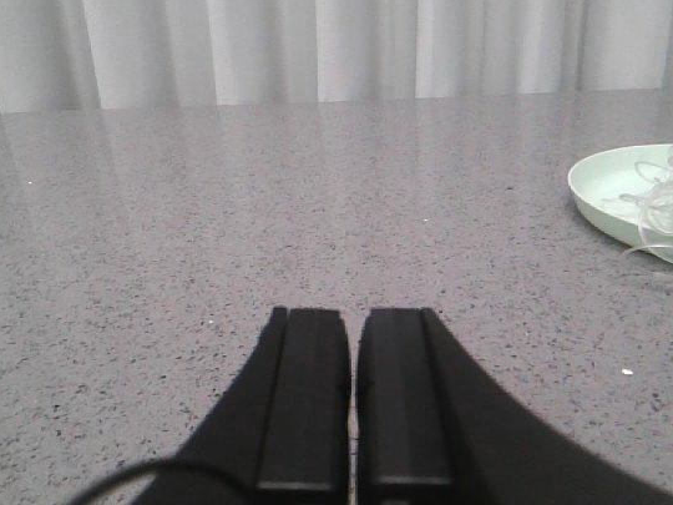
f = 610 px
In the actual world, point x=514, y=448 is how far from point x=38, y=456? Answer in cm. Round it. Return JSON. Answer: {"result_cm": 22}
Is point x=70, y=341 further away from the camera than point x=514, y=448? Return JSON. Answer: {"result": true}
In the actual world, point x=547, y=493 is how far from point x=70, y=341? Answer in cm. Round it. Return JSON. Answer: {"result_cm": 29}
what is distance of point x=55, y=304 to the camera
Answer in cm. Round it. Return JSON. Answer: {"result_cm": 34}
